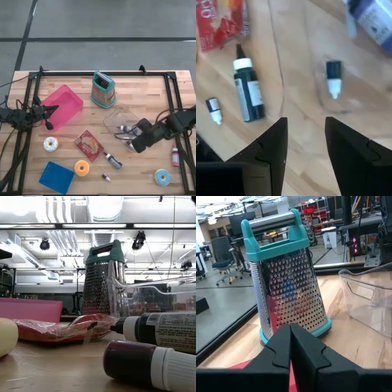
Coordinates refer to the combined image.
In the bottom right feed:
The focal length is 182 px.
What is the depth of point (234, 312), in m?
2.69
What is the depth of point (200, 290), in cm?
435.7
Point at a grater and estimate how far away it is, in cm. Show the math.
Pixel: (286, 280)
Edge pixels: (253, 285), (314, 270)
Apparent span = √((314 − 253)² + (285 − 270)²) = 63 px
Real span ≈ 11.8 cm
Distance = focal length × real span ÷ apparent span = 182 × 11.8 ÷ 63 = 34.1 cm
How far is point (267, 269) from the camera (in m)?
0.31
